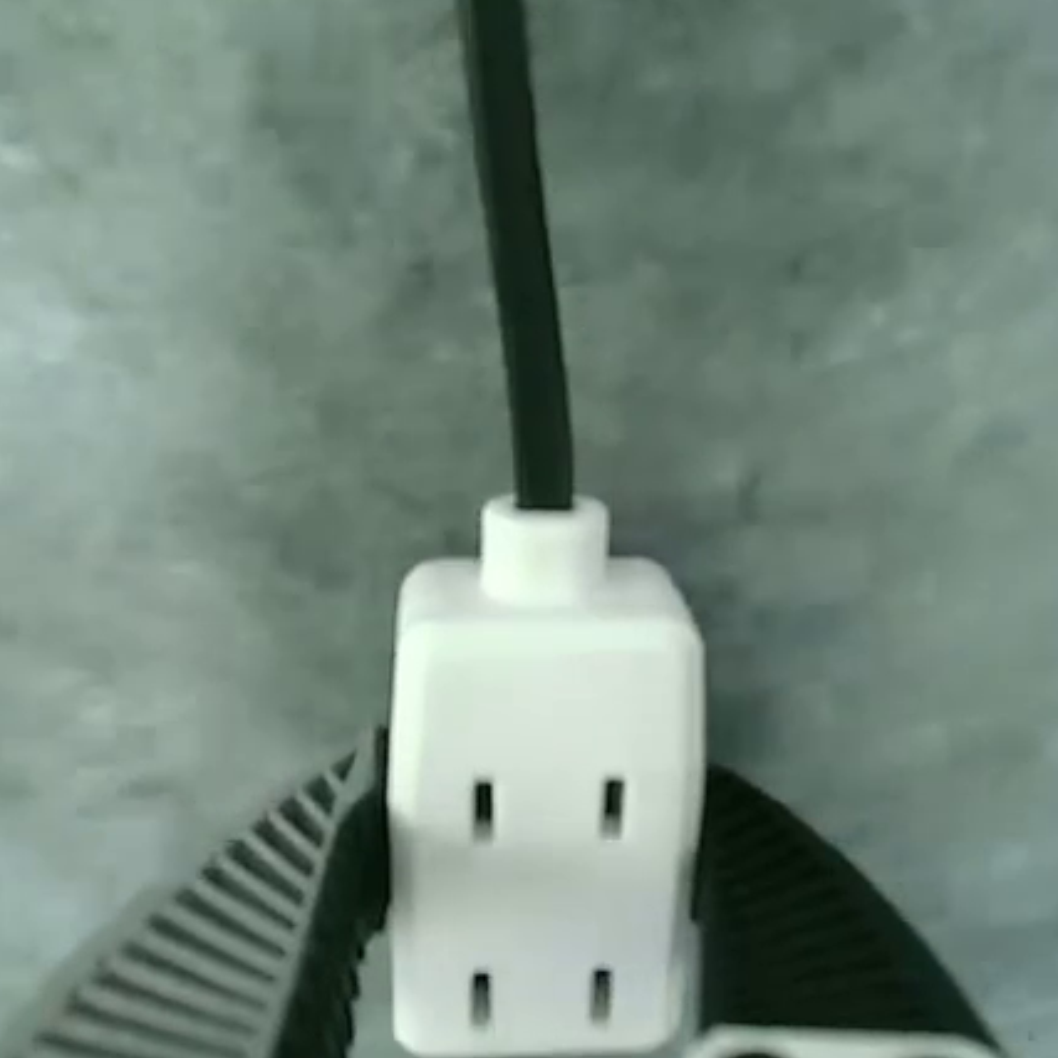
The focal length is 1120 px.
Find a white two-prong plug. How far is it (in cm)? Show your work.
Location: (548, 687)
Edges: (390, 778), (702, 778)
Apparent size = 702 - 390 = 312 px
True size ≈ 2.7 cm
Distance = focal length · true size / apparent size = 1120 · 2.7 / 312 = 9.7 cm
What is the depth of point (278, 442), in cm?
10.3
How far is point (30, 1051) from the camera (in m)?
0.077
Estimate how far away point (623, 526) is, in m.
0.106
